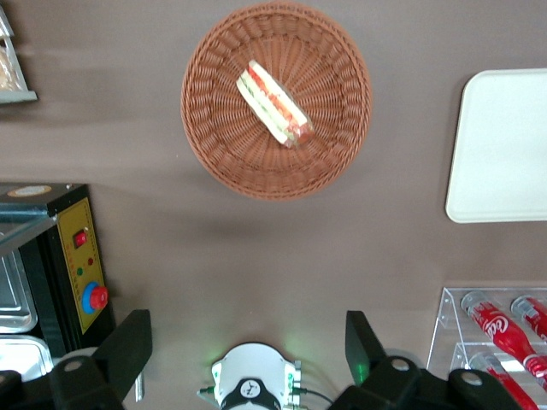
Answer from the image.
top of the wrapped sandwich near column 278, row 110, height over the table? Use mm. about 135 millimetres
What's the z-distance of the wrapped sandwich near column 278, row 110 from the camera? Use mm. about 459 millimetres
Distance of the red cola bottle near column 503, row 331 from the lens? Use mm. about 600 millimetres
